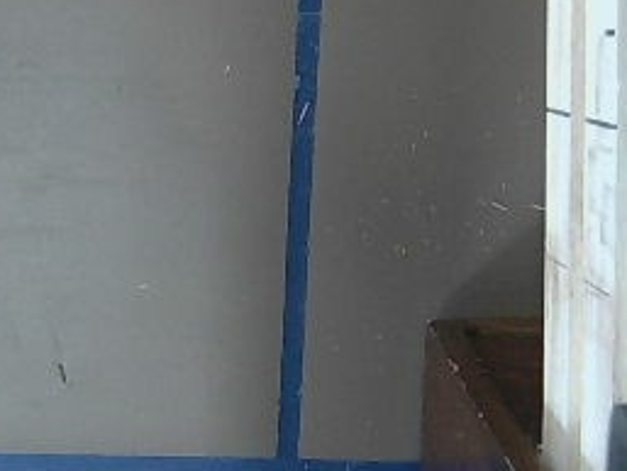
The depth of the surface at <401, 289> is 510 mm.
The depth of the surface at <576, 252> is 363 mm.
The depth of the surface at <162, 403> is 514 mm.
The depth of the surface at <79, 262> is 491 mm.
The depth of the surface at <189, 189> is 487 mm.
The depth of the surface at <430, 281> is 511 mm.
